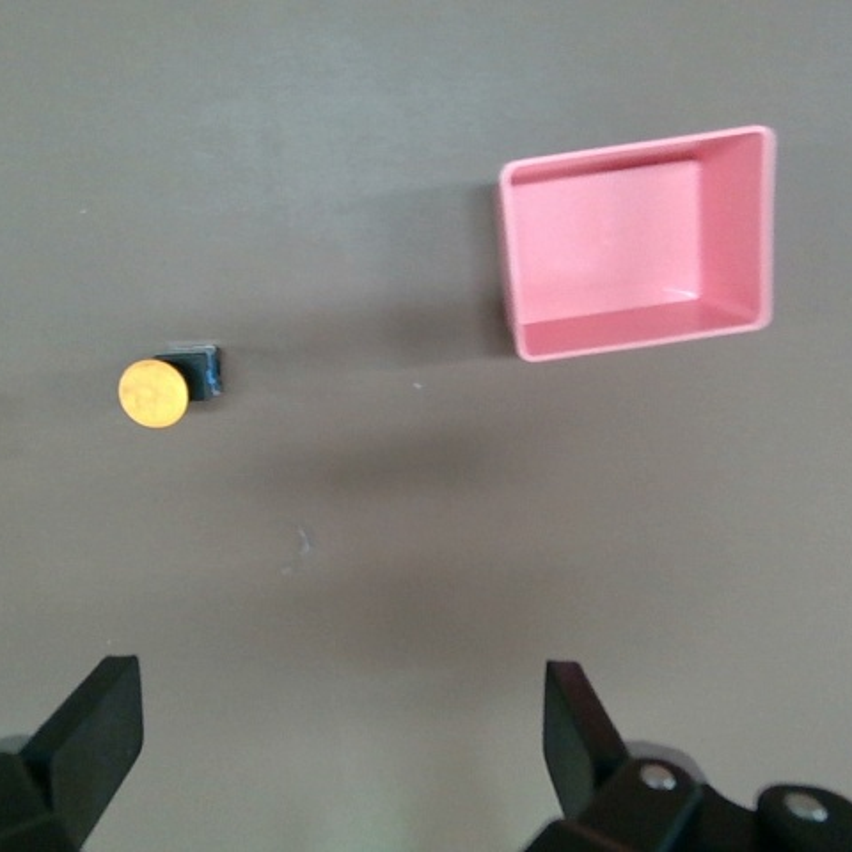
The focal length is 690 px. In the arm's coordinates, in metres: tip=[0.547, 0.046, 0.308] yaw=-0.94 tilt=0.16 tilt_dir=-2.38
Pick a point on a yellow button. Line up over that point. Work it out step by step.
Yellow button: at (155, 391)
Going straight down, the gripper lands at: (364, 393)
Gap right in the image: about -0.115 m
Gap up in the image: about 0.021 m
Image right, in the arm's axes = (cos(yaw), sin(yaw)) = (cos(-0.94), sin(-0.94)) = (0.590, -0.808)
Image up, in the arm's axes = (-sin(yaw), cos(yaw)) = (0.808, 0.590)
Move = gap right * image right + gap up * image up = -0.115 * (0.590, -0.808) + 0.021 * (0.808, 0.590) = (-0.051, 0.105) m
Goal = tip + move = (0.547, 0.046) + (-0.051, 0.105) = (0.496, 0.151) m
Length of the move = sqrt((-0.051)^2 + 0.105^2) = 0.117 m
Lined up already (within 0.02 m)? 0.117 >= 0.02, so no
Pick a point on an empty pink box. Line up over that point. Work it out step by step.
Empty pink box: at (639, 242)
Going straight down, the gripper lands at: (364, 393)
Gap right in the image: about 0.179 m
Gap up in the image: about 0.099 m
Image right, in the arm's axes = (cos(yaw), sin(yaw)) = (cos(-0.94), sin(-0.94)) = (0.590, -0.808)
Image up, in the arm's axes = (-sin(yaw), cos(yaw)) = (0.808, 0.590)
Move = gap right * image right + gap up * image up = 0.179 * (0.590, -0.808) + 0.099 * (0.808, 0.590) = (0.186, -0.086) m
Goal = tip + move = (0.547, 0.046) + (0.186, -0.086) = (0.733, -0.040) m
Length of the move = sqrt(0.186^2 + (-0.086)^2) = 0.205 m
Lined up already (within 0.02 m)? 0.205 >= 0.02, so no
